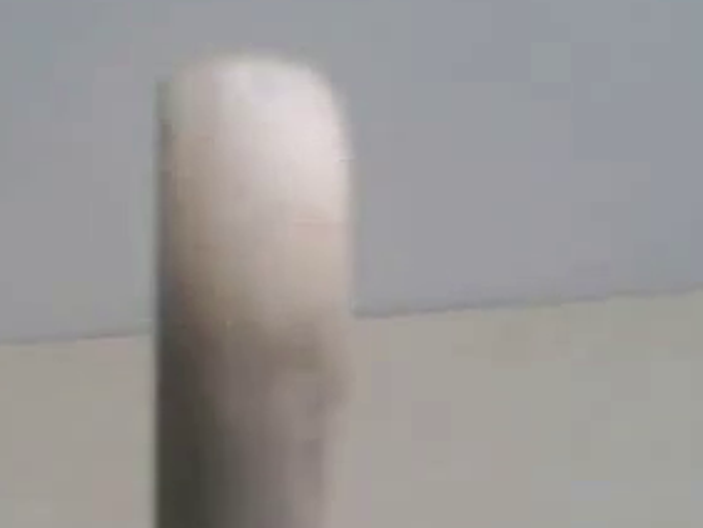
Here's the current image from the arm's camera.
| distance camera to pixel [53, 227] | 0.540 meters |
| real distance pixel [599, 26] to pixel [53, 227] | 0.245 meters |
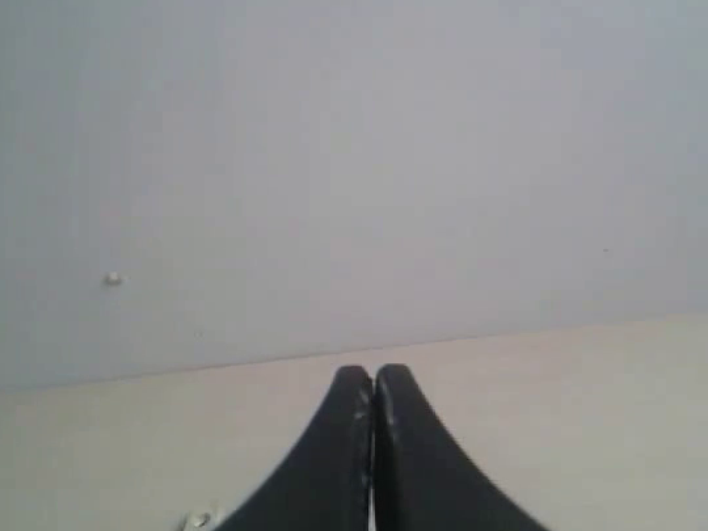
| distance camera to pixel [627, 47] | 0.572 meters |
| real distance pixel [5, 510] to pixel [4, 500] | 0.019 meters |
